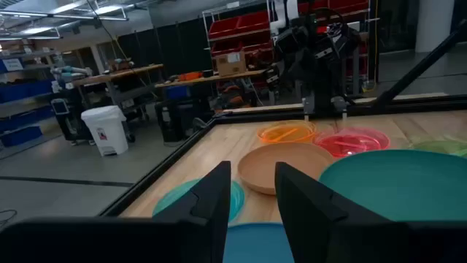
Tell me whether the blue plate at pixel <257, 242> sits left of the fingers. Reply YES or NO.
NO
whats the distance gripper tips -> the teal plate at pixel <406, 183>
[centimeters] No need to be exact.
37
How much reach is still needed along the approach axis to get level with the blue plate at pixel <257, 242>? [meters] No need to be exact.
0.15
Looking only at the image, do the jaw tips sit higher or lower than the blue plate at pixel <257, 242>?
higher
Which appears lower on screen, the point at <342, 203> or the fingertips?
the point at <342, 203>
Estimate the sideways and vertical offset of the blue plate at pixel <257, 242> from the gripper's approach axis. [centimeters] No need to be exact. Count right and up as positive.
(2, -18)
